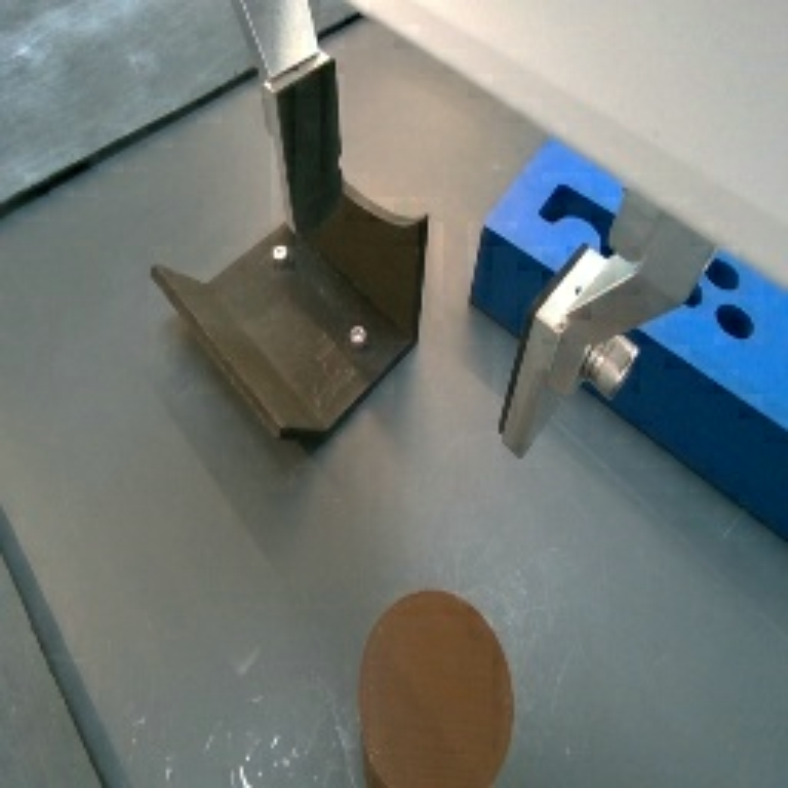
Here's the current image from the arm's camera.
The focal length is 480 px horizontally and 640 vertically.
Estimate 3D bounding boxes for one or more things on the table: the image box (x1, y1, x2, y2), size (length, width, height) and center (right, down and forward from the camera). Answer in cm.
1. black plastic bracket: [151, 185, 428, 437], [12.0, 10.3, 6.3], [-6.3, -4.4, 27.7] cm

